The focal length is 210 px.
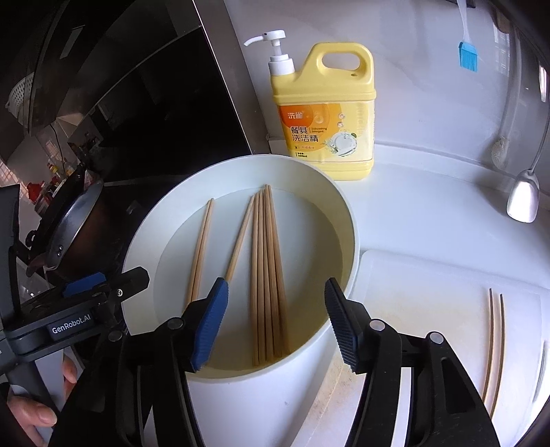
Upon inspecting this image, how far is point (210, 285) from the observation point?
24.5 centimetres

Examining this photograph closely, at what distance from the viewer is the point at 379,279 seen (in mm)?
213

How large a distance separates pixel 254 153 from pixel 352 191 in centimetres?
18.0

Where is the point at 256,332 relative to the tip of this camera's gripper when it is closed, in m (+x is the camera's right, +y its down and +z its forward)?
(-0.021, 0.063, 0.070)

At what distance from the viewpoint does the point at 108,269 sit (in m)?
0.251

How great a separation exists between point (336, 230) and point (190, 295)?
19.4 centimetres

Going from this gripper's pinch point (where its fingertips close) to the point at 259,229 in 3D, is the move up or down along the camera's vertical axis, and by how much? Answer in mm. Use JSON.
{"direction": "up", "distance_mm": 44}

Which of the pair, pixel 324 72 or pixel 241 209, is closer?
pixel 324 72

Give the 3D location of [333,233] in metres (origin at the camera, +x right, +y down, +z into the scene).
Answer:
(0.070, -0.002, 0.249)

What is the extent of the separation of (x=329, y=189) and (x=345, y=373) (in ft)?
0.646

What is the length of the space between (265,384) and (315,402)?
0.186 ft

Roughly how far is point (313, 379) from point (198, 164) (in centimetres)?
42.3

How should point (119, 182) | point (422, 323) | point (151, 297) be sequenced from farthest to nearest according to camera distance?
point (119, 182) → point (151, 297) → point (422, 323)

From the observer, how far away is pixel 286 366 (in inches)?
7.52

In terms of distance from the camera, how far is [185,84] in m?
0.251

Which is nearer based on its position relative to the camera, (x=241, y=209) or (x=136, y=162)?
(x=241, y=209)

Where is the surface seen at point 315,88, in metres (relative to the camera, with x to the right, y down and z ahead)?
(0.047, -0.177, 0.210)

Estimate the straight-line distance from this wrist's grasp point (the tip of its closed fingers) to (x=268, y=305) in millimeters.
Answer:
91

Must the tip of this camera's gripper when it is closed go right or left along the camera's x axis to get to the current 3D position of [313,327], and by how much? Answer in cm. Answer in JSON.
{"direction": "right", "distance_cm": 3.5}

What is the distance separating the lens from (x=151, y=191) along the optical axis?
0.477 meters

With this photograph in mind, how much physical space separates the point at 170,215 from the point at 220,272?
0.436 feet

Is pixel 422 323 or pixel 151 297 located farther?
pixel 151 297

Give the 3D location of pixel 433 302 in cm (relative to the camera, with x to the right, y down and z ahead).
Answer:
(17.4, 7.5, 17.7)

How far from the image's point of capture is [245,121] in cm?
31.3

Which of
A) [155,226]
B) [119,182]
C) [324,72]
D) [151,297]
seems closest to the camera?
[324,72]

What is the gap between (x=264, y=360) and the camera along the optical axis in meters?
0.179

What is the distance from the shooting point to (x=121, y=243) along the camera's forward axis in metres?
0.273
